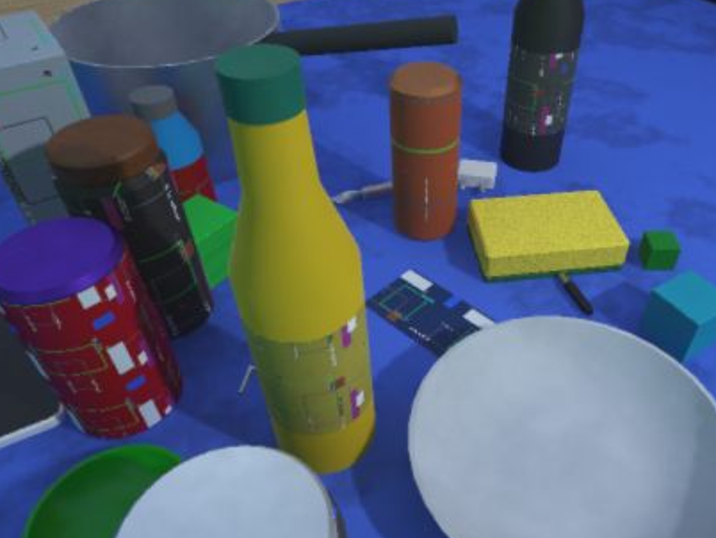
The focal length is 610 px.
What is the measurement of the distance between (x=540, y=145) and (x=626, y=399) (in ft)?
0.909

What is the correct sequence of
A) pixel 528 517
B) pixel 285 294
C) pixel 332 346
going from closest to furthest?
pixel 285 294 < pixel 332 346 < pixel 528 517

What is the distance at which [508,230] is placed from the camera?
46.4 centimetres

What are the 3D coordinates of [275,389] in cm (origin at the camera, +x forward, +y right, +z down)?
(30.9, -4.0, 6.0)

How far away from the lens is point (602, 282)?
0.456m

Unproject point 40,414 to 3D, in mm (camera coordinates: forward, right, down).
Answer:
(395, -191, 89)

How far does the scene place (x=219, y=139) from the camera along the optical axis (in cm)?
56.4

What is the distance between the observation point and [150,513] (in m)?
0.241

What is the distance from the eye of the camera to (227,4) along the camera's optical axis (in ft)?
2.164

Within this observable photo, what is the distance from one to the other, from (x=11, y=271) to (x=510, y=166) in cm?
42.4

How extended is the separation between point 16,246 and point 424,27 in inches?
13.05

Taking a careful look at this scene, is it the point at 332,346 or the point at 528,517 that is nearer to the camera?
the point at 332,346

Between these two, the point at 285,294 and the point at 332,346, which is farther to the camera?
the point at 332,346

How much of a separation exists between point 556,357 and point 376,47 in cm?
30.0

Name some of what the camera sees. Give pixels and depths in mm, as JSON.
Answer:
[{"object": "card", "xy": [428, 312], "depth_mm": 444}, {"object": "block", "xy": [659, 250], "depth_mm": 446}, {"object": "sponge", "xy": [545, 236], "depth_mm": 456}, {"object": "charger", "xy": [476, 175], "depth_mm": 552}]

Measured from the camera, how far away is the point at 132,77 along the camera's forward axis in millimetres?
515

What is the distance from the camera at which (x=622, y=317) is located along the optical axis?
426mm

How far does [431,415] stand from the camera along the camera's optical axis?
0.350 meters
